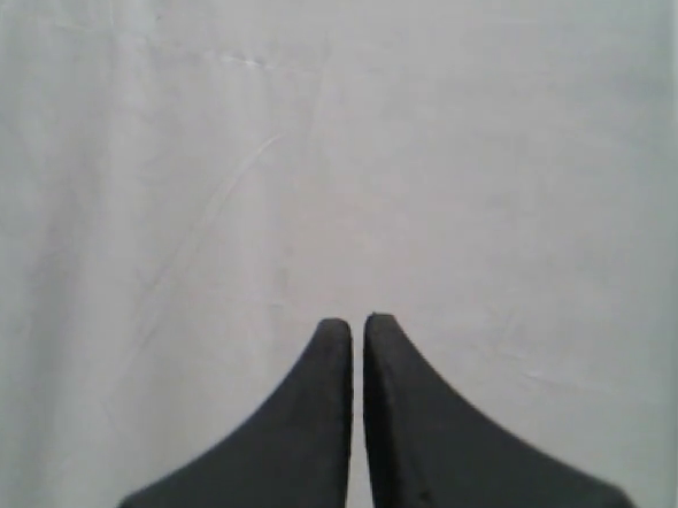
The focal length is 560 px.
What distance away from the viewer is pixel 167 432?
0.749 m

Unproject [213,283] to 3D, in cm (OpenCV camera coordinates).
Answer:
(-17.5, 4.0, 78.8)

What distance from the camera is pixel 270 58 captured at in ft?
2.829

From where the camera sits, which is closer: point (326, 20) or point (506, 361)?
point (506, 361)

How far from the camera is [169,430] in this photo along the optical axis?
749mm

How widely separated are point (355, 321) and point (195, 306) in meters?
0.221

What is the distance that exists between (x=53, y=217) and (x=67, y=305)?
135 millimetres

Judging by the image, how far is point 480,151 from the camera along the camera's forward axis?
803mm

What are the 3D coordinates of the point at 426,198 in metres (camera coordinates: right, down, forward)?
(0.124, -0.078, 0.793)

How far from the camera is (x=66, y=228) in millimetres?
826

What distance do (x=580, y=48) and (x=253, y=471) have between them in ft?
2.952

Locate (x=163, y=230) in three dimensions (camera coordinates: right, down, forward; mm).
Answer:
(-252, -34, 813)

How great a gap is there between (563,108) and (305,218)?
1.314ft

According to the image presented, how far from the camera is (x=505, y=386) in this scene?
0.729m

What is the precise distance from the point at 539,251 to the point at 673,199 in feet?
0.631

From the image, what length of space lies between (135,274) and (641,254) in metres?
0.685

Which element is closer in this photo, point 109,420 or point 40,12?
point 109,420

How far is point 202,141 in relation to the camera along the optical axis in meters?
0.842

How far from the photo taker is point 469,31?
2.762 ft

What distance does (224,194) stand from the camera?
81.9 cm

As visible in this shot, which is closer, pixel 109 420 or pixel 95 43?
pixel 109 420
